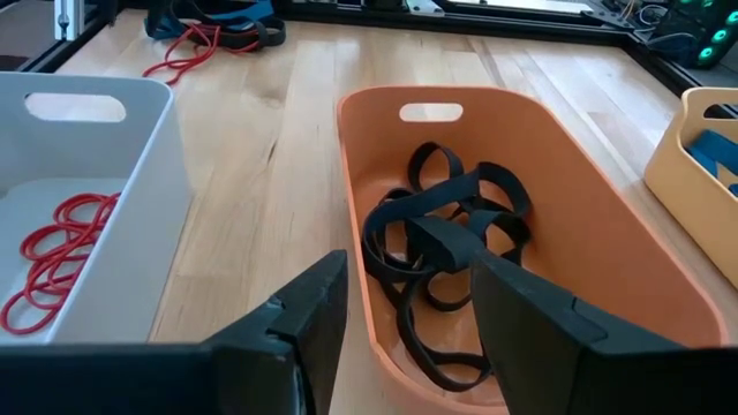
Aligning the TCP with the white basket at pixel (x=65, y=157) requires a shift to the left.
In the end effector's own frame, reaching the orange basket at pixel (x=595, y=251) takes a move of 118 mm to the right, 42 mm down and 92 mm forward.
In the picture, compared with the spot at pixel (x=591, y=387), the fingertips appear higher.
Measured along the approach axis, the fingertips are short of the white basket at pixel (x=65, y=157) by 158 mm.
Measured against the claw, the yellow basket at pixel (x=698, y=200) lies right.
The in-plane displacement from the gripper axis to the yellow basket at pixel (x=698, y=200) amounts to 236 mm to the right and 37 mm down.
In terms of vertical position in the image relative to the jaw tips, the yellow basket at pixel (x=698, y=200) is further up.
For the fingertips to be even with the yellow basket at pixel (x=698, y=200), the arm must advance 166 mm.
